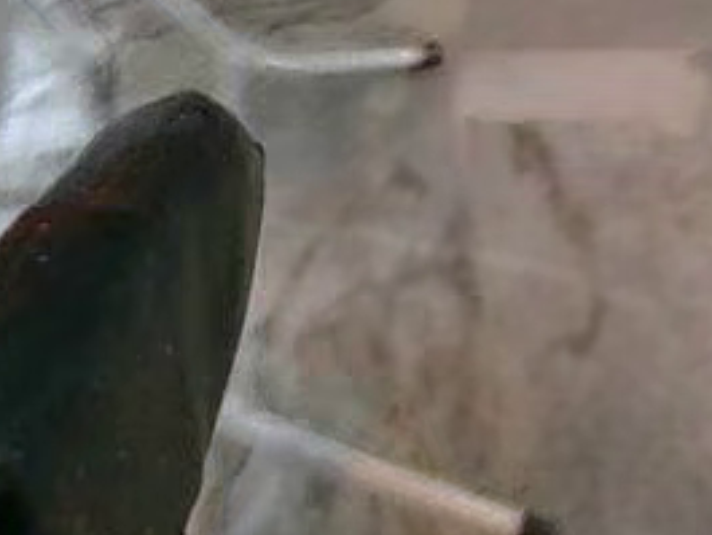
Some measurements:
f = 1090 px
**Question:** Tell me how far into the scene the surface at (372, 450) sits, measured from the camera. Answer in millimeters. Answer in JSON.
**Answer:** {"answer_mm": 914}

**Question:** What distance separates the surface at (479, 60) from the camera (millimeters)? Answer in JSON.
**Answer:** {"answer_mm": 1147}

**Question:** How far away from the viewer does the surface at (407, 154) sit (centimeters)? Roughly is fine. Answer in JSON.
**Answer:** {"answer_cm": 109}

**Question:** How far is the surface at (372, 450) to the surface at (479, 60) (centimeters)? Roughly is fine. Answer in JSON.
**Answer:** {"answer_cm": 45}

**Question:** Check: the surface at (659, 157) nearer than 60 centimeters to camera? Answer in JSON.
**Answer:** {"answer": false}

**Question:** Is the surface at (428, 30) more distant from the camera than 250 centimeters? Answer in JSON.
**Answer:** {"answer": false}

